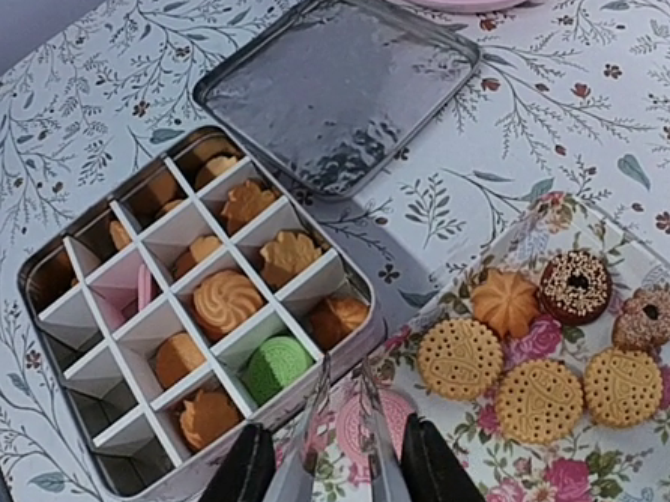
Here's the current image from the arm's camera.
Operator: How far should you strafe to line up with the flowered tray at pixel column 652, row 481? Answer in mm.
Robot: 175 mm right
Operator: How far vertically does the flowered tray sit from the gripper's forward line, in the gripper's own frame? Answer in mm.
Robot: 150 mm down
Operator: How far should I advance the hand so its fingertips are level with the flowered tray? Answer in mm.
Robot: About 56 mm
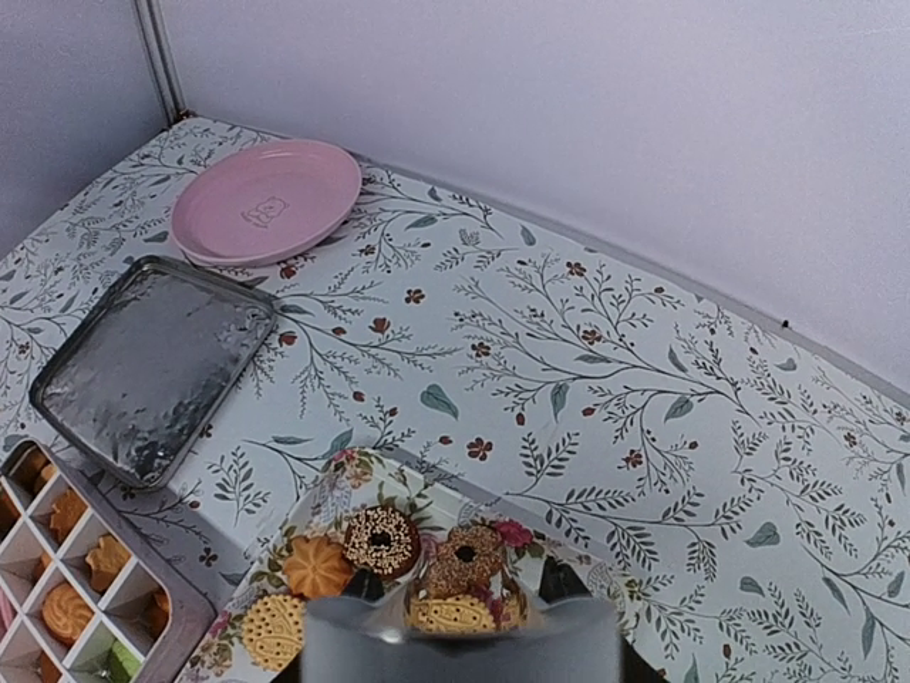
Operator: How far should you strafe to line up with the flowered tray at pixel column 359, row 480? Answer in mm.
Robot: 62 mm left
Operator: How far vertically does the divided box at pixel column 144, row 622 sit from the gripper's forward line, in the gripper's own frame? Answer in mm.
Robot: 157 mm down
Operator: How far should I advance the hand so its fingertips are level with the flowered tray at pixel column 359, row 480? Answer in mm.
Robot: About 167 mm
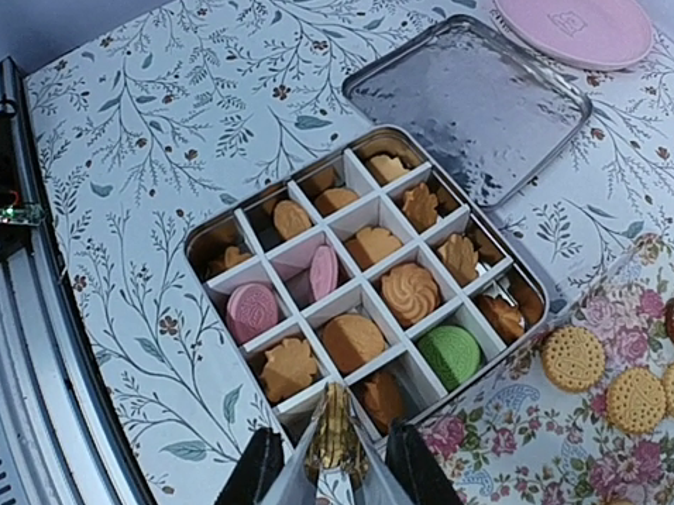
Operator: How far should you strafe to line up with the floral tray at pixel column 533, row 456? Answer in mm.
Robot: 134 mm right
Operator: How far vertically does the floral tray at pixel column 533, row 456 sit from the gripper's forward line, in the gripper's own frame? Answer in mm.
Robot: 180 mm down
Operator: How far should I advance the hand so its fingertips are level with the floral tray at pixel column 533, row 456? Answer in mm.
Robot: About 107 mm
